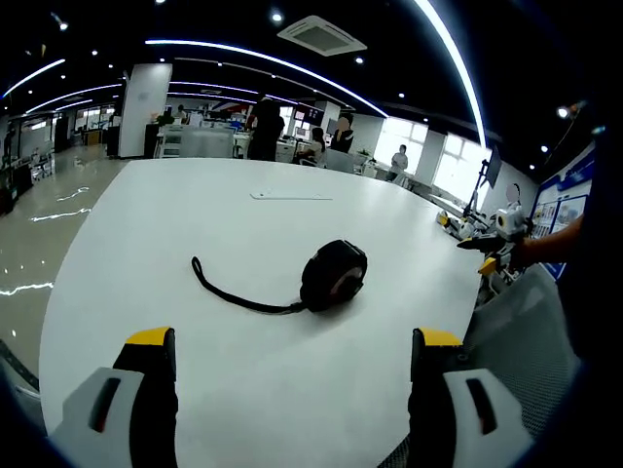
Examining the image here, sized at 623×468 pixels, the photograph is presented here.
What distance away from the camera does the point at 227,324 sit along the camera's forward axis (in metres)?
0.201

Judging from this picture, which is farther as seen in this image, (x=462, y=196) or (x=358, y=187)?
(x=462, y=196)

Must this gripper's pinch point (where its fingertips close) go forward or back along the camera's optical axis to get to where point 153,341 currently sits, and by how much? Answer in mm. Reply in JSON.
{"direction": "back", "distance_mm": 41}

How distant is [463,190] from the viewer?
13.904 ft

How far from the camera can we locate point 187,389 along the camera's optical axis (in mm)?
121

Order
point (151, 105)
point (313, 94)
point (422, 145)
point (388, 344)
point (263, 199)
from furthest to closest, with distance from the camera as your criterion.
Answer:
point (313, 94) → point (422, 145) → point (151, 105) → point (263, 199) → point (388, 344)

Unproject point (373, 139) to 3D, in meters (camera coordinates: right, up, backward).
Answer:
(2.501, 3.463, -6.268)

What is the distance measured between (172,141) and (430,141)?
6479 mm

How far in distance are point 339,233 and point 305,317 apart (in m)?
0.283

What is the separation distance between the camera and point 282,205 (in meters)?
0.561

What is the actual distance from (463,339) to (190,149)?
1.848m

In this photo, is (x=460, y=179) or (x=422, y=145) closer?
(x=460, y=179)

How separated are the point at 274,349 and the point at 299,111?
13.774 feet

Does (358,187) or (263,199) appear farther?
(358,187)

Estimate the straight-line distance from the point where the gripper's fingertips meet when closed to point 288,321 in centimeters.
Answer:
12.1

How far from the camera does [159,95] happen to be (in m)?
3.239

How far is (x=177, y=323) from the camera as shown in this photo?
0.179 m

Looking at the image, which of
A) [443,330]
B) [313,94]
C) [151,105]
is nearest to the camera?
[443,330]

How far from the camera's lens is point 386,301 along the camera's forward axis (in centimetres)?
29.9

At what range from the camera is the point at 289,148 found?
3.521m

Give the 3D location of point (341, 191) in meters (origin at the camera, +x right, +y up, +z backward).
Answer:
(0.180, 0.217, -0.911)

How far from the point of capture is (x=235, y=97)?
5.323 meters

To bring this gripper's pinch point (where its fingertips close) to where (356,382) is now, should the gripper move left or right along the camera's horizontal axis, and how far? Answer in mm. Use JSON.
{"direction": "right", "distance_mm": 54}

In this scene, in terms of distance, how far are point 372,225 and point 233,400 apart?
573 mm

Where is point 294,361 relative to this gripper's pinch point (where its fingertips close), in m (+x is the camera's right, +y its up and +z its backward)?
(-0.011, -0.066, -0.067)

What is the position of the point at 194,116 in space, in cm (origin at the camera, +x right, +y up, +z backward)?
(-290.5, 330.5, -425.7)

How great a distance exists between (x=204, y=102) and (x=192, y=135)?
5.697m
